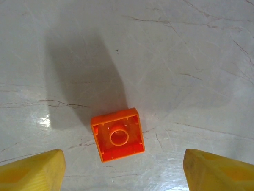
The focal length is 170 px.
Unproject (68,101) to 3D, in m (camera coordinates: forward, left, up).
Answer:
(0.111, 0.039, -0.004)

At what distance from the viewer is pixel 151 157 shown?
13.9 centimetres

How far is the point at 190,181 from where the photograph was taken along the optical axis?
8.7 centimetres

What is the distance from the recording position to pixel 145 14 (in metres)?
0.10

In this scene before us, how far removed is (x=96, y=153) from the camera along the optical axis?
12.8cm

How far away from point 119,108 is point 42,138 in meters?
0.06

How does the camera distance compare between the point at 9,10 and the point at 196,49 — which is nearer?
the point at 9,10

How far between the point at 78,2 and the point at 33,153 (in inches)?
4.19

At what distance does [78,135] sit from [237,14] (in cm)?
13.8

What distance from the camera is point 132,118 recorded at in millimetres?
111

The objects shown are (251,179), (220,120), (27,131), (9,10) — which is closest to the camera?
(251,179)

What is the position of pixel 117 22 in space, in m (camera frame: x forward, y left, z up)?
(0.100, 0.006, 0.044)

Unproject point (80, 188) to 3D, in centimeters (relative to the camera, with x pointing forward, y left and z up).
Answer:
(13.7, 3.9, -7.8)

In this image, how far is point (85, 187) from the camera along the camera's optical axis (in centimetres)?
13.7

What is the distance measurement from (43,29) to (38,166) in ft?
0.24

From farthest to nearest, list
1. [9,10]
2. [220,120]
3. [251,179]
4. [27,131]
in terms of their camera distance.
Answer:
[220,120] → [27,131] → [9,10] → [251,179]

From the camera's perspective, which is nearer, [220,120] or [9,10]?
[9,10]

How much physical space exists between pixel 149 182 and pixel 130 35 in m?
0.12

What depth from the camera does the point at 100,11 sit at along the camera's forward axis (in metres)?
0.10

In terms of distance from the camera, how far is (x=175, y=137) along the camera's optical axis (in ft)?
0.45

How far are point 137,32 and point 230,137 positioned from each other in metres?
0.12

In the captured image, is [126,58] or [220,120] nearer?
[126,58]

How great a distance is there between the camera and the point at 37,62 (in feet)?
0.33
